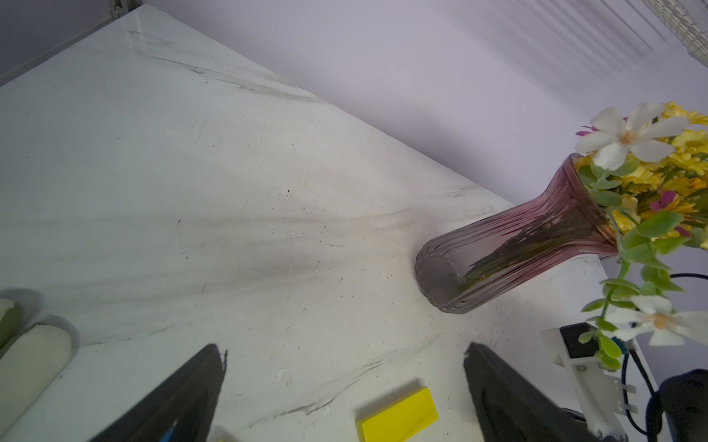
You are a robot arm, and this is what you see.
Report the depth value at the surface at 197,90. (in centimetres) 35.8 centimetres.
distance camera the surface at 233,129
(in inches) 14.0 inches.
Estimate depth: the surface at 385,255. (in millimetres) 368 millimetres.
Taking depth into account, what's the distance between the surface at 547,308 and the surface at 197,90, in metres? 0.701 metres.
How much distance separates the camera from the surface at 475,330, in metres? 0.376 metres.
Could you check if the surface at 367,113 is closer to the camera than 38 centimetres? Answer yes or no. No.
